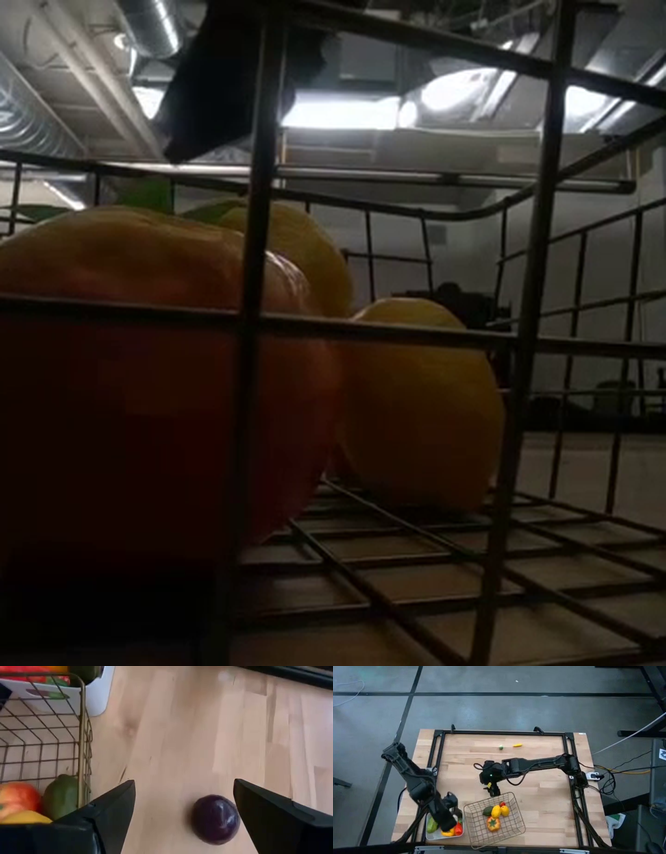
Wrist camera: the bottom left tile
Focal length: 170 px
Quick one: gripper-relative move to the onion @ 215,819, all three components? Answer: Right by 2.1 in, then down by 3.5 in, then forward by 3.2 in.
Hey, is the basket @ 44,734 within 8 in of your fingertips right now? Return a boolean. Answer: False
